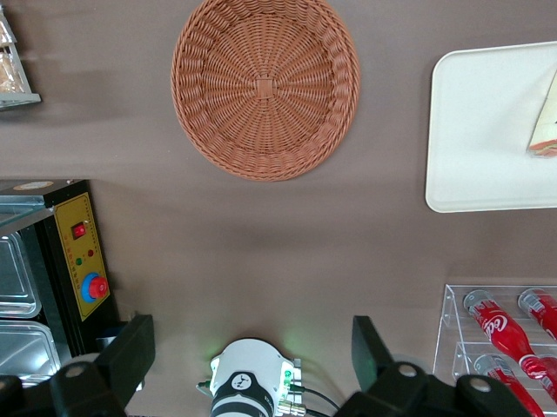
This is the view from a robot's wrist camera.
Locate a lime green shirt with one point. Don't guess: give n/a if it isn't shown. n/a
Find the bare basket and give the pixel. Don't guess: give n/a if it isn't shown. (265, 88)
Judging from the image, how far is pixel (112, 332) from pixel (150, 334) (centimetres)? About 66.4cm.
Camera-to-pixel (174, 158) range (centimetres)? About 62.2cm.
